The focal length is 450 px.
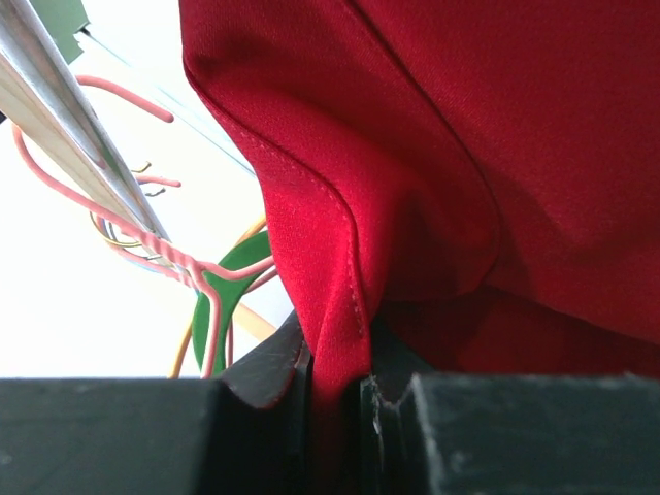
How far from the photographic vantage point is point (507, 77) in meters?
0.107

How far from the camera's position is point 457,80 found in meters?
0.108

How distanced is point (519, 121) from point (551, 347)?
0.080m

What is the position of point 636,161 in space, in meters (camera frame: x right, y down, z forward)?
(0.081, -0.023, 0.115)

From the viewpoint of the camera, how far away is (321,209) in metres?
0.103

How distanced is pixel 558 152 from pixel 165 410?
0.378 ft

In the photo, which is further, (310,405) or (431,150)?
(431,150)

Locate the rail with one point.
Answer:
[45,108]

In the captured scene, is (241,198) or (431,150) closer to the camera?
(431,150)

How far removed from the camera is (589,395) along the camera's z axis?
0.107ft

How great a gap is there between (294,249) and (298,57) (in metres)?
0.044

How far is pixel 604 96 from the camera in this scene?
0.107 meters

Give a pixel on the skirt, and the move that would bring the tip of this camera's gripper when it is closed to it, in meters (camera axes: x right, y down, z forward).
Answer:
(551, 155), offset (0.057, -0.044, -0.034)

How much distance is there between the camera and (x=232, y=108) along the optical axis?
0.101 m

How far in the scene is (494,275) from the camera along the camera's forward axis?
0.142 m

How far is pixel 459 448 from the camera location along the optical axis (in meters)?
0.031

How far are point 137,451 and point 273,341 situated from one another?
7.1cm

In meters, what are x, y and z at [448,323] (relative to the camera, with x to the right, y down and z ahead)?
(0.039, 0.025, 0.144)

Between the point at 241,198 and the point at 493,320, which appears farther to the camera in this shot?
the point at 241,198
